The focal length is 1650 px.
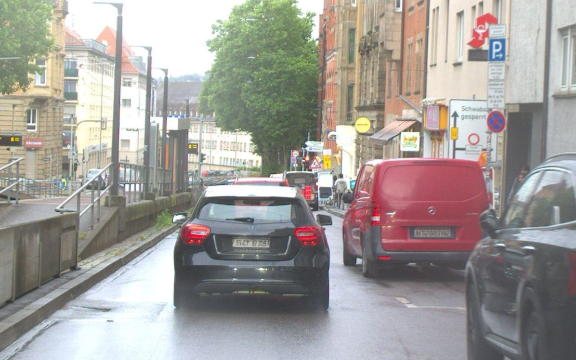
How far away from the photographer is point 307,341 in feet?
51.1

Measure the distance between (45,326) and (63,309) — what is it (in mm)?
1463

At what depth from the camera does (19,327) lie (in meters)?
15.2

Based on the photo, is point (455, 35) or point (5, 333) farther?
point (455, 35)

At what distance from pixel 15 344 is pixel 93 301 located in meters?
5.35

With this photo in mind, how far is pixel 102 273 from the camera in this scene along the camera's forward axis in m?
22.3

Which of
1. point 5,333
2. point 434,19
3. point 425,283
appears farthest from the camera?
point 434,19

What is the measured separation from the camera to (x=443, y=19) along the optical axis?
2328 inches

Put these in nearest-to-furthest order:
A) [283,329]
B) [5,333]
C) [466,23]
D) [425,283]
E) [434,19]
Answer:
[5,333] < [283,329] < [425,283] < [466,23] < [434,19]

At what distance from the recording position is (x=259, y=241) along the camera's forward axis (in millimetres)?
17861

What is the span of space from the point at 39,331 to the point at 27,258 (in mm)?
1544

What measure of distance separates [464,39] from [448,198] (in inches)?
1038

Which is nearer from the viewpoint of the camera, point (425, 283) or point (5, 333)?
point (5, 333)

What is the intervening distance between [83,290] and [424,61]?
48.7m

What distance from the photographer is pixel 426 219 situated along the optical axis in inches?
964

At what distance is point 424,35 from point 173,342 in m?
52.6

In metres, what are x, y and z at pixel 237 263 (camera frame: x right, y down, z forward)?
(-0.54, 0.89, 17.79)

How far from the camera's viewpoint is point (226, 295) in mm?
17847

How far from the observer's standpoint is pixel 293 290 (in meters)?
17.7

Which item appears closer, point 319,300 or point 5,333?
point 5,333

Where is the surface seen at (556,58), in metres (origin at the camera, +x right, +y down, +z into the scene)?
(5.69, -2.56, 35.21)

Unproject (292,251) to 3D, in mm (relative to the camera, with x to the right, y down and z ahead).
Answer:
(48, 762, 17579)

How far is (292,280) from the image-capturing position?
17.8 m
